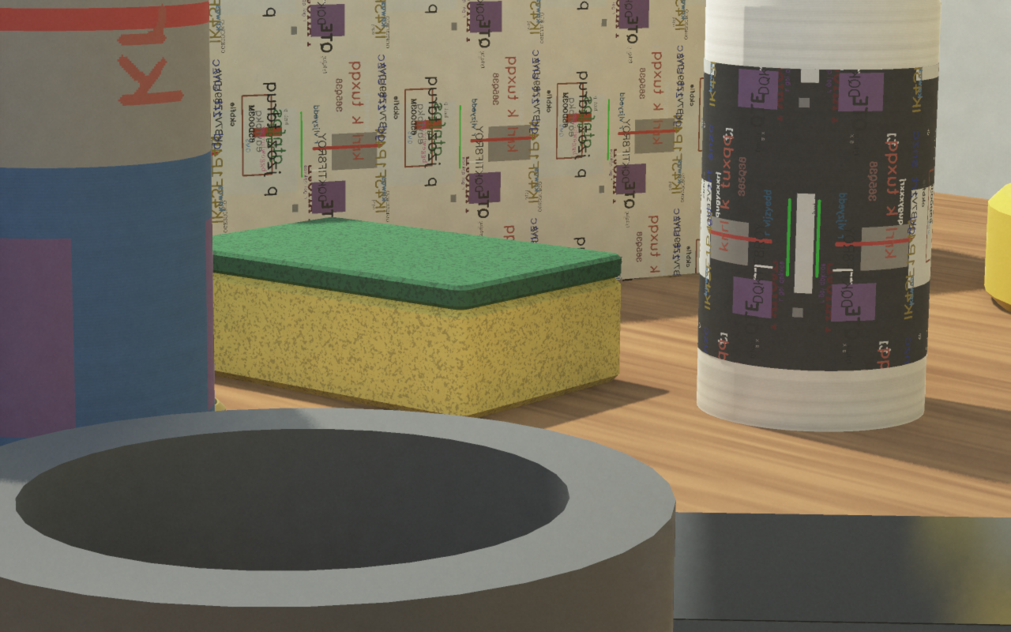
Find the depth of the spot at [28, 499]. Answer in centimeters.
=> 33.4 cm.
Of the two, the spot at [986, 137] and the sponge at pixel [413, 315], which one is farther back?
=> The spot at [986, 137].
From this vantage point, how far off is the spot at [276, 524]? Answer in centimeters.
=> 36.9 cm.
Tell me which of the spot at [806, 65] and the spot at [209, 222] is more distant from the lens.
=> The spot at [806, 65].
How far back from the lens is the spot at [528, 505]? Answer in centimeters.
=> 35.0 cm.
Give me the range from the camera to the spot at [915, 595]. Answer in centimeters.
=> 41.9 cm.
